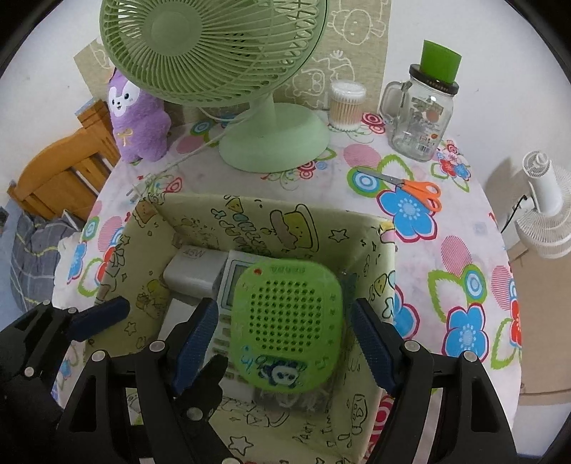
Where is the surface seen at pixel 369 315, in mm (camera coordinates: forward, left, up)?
(94, -40, -33)

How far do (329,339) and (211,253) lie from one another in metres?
0.130

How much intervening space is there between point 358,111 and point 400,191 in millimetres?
149

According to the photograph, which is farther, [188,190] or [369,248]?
[188,190]

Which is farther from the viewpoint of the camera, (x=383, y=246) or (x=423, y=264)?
(x=423, y=264)

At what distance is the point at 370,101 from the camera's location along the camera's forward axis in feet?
1.085

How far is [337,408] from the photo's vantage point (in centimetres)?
11.8

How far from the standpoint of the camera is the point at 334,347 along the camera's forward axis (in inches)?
5.01

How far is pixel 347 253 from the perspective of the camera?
0.161 m

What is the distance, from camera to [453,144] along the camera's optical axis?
0.987 ft

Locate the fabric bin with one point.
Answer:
(271,214)

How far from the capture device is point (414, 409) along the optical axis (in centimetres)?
4.1

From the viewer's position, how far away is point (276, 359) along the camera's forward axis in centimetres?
13.1

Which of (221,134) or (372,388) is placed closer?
(372,388)

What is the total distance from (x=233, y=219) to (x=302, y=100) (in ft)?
1.064

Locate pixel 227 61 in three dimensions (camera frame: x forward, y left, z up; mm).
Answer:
(121, 44, 140)

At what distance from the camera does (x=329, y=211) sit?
0.439ft

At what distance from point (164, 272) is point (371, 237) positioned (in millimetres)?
183
